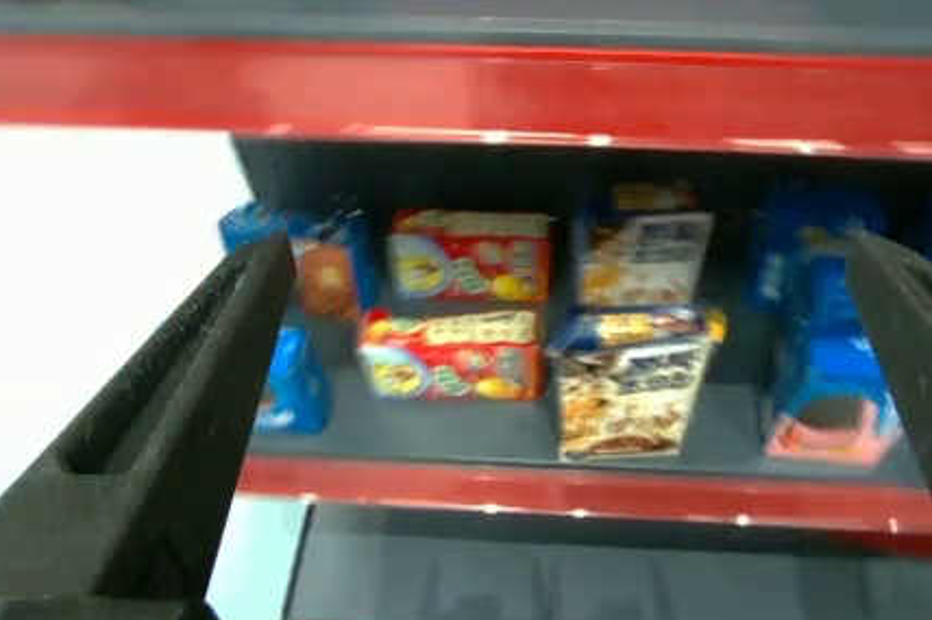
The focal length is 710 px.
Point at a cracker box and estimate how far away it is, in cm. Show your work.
Pixel: (462, 253)
Edge pixels: (390, 252), (549, 258)
Span in the image = √((549 − 390)² + (258 − 252)²) = 159 px
True span ≈ 14.7 cm
Distance = focal length × true span / span in the image = 710 × 14.7 / 159 = 65.6 cm
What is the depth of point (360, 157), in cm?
68.3
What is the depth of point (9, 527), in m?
0.070
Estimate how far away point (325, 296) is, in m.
0.655
